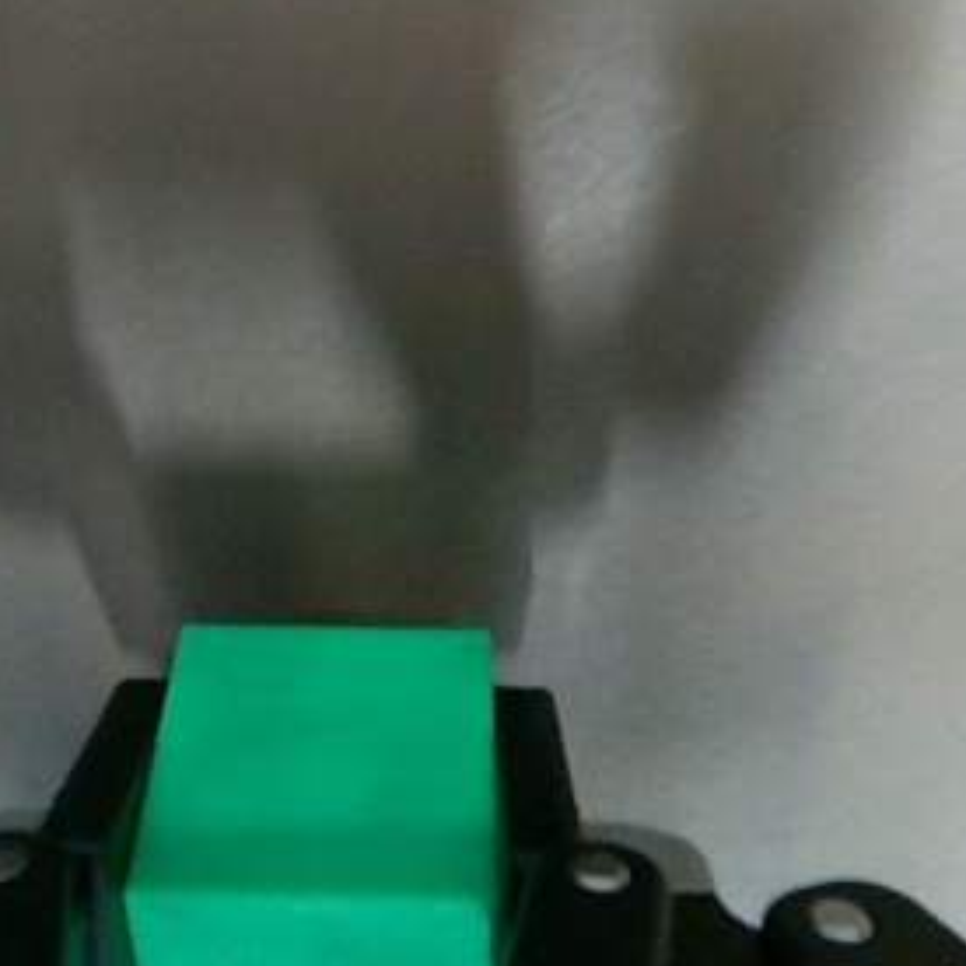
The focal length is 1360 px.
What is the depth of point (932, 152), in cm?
12.8
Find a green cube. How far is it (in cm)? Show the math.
Position in the image: (316, 852)
Edge pixels: (134, 862), (498, 862)
Apparent span = 498 - 134 = 364 px
Actual span ≈ 3.3 cm
Distance = focal length * actual span / apparent span = 1360 * 3.3 / 364 = 12.3 cm
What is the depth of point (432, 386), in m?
0.147
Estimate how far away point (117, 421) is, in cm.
15.1
